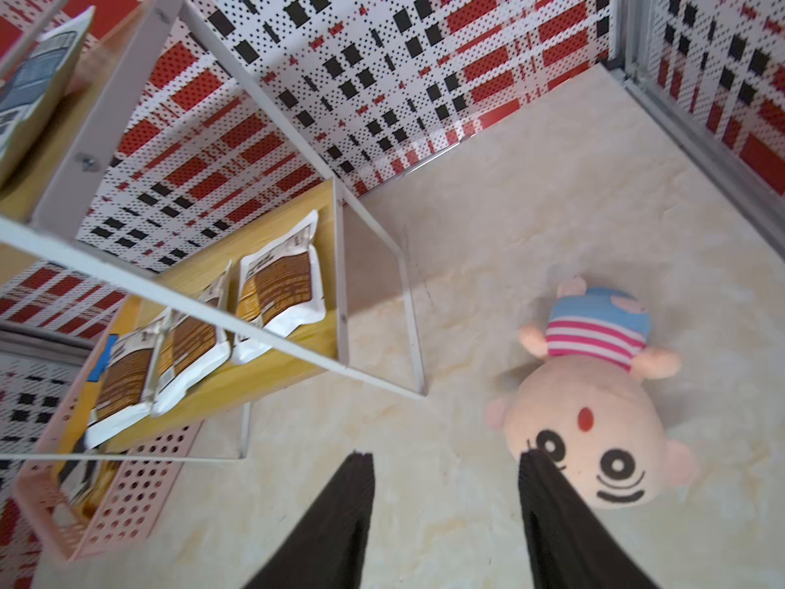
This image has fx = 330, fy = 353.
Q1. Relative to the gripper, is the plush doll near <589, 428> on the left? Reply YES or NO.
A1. NO

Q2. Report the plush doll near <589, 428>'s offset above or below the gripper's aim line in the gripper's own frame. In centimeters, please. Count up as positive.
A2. -9.9

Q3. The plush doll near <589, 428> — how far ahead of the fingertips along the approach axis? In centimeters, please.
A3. 10.6

